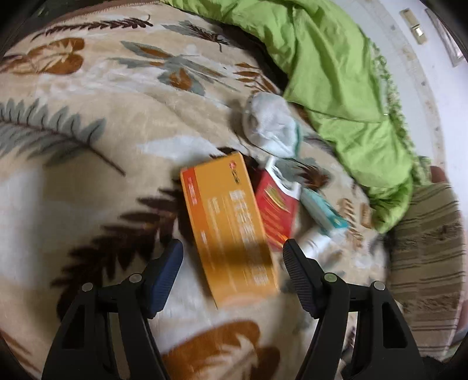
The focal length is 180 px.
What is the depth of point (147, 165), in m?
0.123
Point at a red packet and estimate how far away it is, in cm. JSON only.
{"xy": [277, 195], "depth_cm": 17.2}
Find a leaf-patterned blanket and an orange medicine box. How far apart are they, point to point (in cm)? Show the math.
Leaf-patterned blanket: pixel (114, 98), depth: about 11.9 cm
Orange medicine box: pixel (220, 198), depth: about 11.7 cm
Difference across the image: about 13.3 cm
Depth difference = 11.9 - 11.7 = 0.2 cm
Distance = sqrt(difference across the image^2 + depth difference^2) = sqrt(13.3^2 + 0.2^2) = 13.3 cm
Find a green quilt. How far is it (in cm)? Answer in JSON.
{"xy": [338, 75], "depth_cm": 27.0}
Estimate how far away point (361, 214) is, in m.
0.409
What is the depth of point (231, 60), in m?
0.264
